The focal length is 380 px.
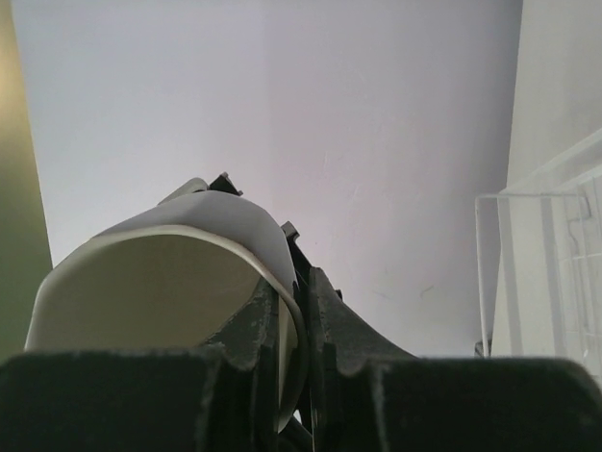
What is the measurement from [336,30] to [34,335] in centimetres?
71.9

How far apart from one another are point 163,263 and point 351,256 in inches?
25.67

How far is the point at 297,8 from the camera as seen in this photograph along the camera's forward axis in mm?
691

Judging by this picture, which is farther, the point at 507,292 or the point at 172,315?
the point at 507,292

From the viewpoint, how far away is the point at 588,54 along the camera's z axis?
1.556 feet

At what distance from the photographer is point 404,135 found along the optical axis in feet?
2.402

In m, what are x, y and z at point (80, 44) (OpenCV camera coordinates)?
(-0.423, -0.348, 0.715)

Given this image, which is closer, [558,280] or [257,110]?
[558,280]

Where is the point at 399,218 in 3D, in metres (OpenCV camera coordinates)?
(0.202, -0.015, 0.766)

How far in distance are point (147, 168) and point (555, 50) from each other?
73.2 cm

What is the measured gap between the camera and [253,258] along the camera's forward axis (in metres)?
0.118

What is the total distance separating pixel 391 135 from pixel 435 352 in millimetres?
743

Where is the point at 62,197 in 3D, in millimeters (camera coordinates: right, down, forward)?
(-496, -59, 780)

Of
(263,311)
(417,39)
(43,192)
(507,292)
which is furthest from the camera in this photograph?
(43,192)

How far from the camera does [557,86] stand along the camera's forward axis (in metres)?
0.534

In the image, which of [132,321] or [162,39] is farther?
[162,39]

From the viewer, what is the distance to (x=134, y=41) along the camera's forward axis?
710mm

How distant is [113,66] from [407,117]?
576 millimetres

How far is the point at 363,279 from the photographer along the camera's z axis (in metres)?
0.796

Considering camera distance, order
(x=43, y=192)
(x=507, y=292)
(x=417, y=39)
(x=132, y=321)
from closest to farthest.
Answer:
(x=132, y=321) → (x=507, y=292) → (x=417, y=39) → (x=43, y=192)

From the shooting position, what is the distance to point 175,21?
27.59 inches

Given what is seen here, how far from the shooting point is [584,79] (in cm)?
48.0

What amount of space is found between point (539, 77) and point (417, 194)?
28.0 centimetres
